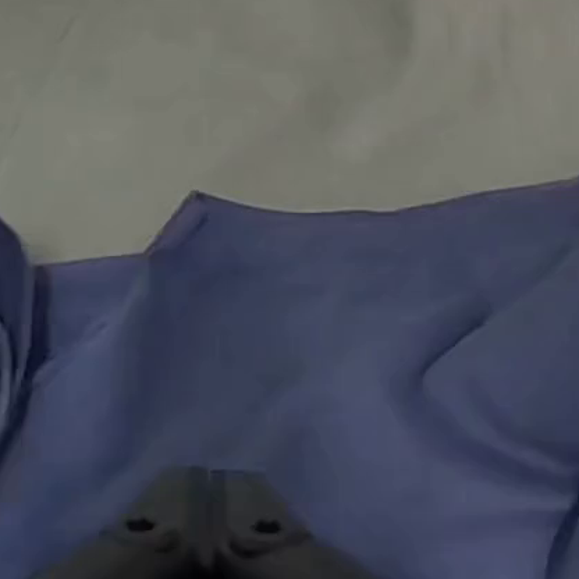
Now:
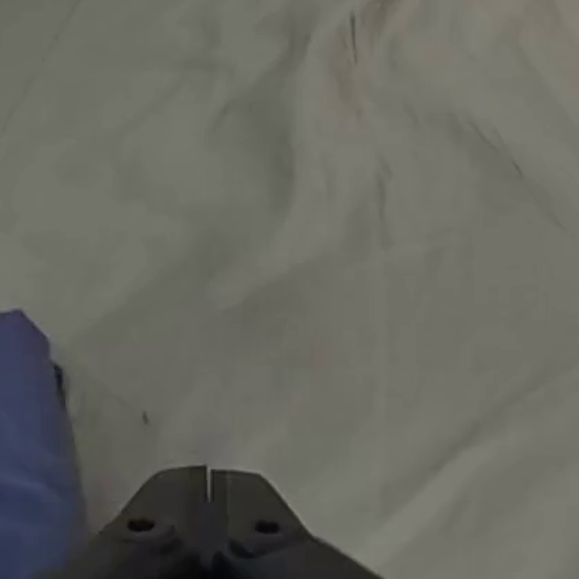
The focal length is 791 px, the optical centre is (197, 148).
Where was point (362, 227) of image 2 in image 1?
[488, 78]
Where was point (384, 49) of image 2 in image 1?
out of view
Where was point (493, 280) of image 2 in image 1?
out of view
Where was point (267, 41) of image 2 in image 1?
out of view
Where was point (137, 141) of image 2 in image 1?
out of view
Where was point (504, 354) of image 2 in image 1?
out of view
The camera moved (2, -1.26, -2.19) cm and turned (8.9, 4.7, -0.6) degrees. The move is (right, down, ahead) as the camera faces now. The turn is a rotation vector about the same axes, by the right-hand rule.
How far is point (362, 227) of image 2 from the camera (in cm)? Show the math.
In image 1: (488, 78)
Lens distortion: too large to triangulate
Depth by eye ≈ 32.7 cm
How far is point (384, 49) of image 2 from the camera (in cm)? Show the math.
In image 1: out of view, so can't triangulate
Depth by eye ≈ 43.0 cm
